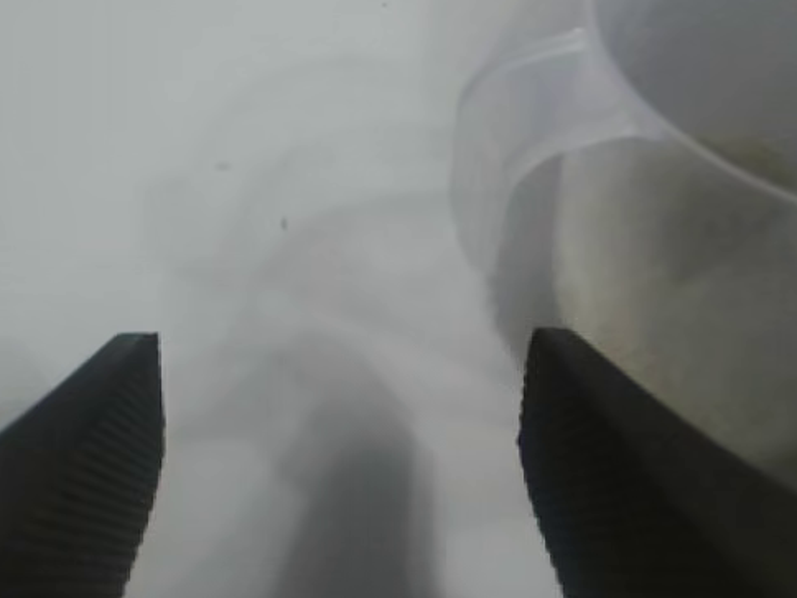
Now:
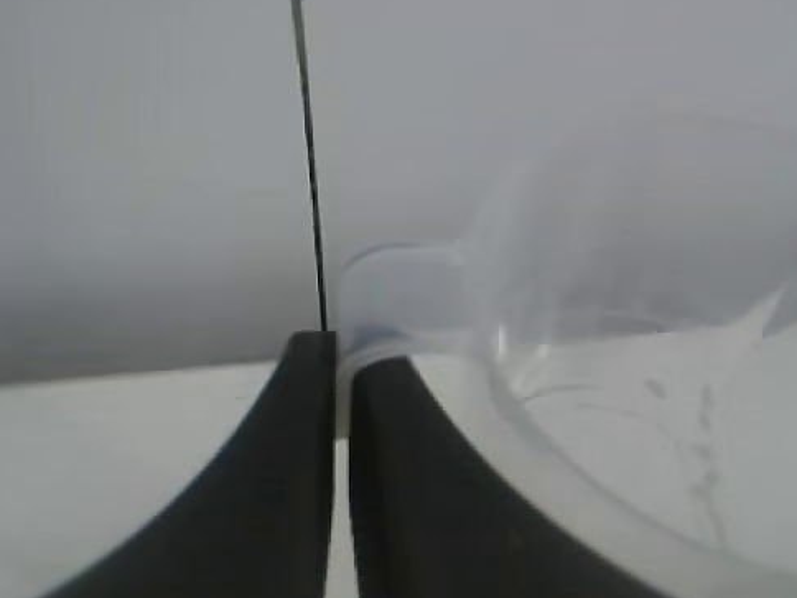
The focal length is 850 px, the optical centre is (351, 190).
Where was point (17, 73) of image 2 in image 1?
out of view
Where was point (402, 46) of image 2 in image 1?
out of view
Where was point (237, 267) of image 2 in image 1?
out of view
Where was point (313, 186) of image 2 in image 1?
out of view
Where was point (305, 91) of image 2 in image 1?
out of view
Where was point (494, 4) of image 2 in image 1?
out of view
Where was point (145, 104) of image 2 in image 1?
out of view
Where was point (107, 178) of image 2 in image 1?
out of view
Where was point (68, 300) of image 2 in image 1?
out of view
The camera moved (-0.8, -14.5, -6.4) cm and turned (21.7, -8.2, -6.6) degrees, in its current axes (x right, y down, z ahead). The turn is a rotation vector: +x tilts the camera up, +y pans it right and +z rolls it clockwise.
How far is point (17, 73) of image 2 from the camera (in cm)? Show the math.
In image 1: out of view, so can't triangulate
Estimated depth ≈ 44.5 cm
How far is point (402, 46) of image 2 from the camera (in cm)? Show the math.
In image 1: out of view, so can't triangulate
Estimated depth ≈ 45.3 cm
